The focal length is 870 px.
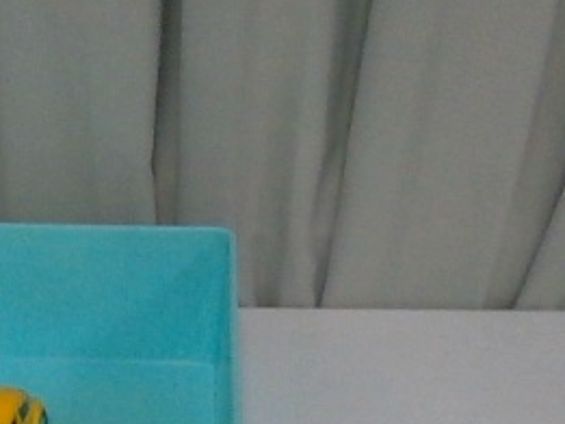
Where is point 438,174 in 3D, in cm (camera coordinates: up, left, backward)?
(2.5, -10.8, -64.0)

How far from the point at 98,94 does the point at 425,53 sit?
0.709 feet

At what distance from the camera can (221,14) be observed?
572mm

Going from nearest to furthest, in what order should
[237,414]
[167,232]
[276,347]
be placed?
[237,414], [167,232], [276,347]

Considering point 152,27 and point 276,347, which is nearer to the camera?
point 152,27

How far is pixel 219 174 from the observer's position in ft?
2.030

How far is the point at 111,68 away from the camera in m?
0.578

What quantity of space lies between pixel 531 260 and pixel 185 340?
0.281 meters

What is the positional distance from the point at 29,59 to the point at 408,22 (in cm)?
24.6

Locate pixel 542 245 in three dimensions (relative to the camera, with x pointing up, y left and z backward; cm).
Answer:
(-2.7, -19.4, -68.4)

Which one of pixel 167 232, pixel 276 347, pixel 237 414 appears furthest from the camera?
pixel 276 347

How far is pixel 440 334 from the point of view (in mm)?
681

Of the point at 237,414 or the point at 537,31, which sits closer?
the point at 237,414

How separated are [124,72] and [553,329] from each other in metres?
0.386

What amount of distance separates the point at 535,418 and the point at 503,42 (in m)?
0.248

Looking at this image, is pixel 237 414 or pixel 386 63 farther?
pixel 386 63

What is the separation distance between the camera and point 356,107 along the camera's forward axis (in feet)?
2.000

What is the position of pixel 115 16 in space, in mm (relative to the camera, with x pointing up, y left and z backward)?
(124, 107, -565)

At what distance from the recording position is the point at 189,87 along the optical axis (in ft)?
1.937

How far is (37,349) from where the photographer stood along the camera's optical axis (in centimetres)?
58.6

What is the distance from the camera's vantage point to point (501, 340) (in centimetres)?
68.1

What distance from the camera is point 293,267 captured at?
2.162 ft

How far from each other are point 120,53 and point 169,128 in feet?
0.209
